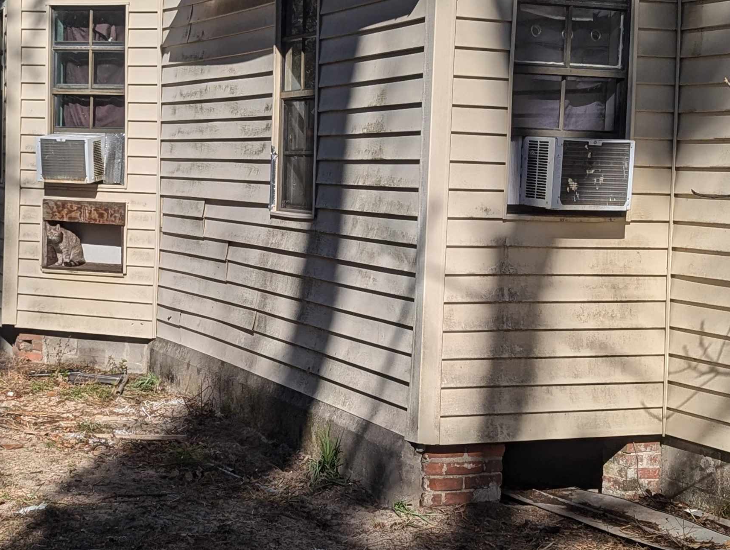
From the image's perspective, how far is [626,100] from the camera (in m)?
6.34

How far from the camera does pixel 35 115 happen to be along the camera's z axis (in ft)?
32.5

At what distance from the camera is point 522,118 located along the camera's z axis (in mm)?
6195

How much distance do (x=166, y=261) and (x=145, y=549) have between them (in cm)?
423

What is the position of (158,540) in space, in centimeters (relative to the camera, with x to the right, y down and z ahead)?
(-102, 131, 586)

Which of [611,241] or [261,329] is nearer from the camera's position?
[611,241]

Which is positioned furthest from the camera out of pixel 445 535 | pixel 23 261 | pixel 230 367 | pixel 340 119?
pixel 23 261

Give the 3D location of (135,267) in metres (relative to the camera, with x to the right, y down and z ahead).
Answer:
(-1.92, -0.07, 9.84)

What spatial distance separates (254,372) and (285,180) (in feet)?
4.34

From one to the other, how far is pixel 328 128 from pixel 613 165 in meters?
1.84

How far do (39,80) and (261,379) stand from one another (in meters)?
3.67

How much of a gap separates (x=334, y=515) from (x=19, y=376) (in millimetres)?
4484

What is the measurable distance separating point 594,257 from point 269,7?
3.00m

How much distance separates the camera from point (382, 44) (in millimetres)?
6507

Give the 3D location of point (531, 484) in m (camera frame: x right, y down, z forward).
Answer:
(0.94, 1.19, 6.86)

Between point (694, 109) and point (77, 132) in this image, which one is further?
point (77, 132)

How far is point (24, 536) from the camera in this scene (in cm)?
585

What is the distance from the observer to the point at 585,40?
6.32 metres

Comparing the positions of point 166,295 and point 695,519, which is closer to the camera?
point 695,519

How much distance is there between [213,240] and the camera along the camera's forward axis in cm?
881

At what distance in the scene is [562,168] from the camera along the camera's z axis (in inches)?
237

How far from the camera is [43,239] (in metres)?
9.98

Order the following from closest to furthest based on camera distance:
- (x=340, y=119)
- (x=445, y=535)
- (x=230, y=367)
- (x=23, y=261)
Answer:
(x=445, y=535) < (x=340, y=119) < (x=230, y=367) < (x=23, y=261)
